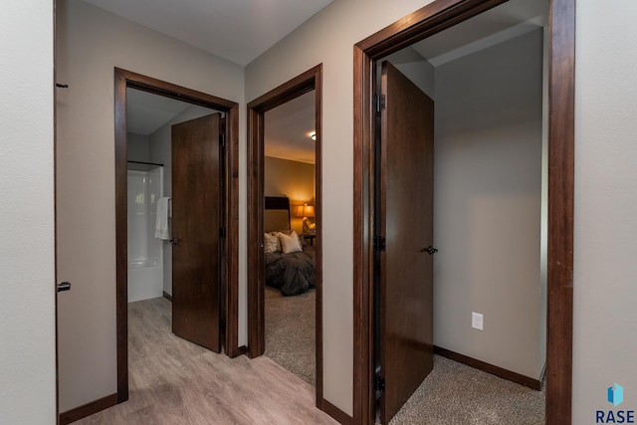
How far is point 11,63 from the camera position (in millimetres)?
721

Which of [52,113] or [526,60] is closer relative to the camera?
[52,113]

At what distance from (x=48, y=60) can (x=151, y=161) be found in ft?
13.9

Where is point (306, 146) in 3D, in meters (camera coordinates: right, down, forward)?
(-0.23, -1.24, 5.33)

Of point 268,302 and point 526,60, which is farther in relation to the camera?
point 268,302

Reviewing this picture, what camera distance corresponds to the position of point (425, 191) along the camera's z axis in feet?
6.68

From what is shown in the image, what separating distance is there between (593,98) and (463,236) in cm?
159

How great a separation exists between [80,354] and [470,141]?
10.1 feet

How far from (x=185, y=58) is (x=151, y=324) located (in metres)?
2.69

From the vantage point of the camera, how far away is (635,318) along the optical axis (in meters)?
0.83

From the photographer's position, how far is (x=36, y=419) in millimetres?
749

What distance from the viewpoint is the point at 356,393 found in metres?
1.55

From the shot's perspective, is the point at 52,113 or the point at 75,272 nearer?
the point at 52,113

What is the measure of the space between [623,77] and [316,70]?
4.60 ft

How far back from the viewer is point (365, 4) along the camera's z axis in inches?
59.4

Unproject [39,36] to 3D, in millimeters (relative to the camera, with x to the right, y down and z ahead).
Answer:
(-756, -477, 765)

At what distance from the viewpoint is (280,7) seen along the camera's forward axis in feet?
5.67

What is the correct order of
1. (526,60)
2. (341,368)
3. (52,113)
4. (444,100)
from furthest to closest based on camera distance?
1. (444,100)
2. (526,60)
3. (341,368)
4. (52,113)

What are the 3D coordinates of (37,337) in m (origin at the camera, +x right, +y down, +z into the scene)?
(-0.75, 0.34, 0.76)

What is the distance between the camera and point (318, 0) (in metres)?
1.67

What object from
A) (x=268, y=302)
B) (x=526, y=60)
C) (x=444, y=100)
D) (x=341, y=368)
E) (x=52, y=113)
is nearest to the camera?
(x=52, y=113)

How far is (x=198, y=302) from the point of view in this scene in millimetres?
2627

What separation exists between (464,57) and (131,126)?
168 inches
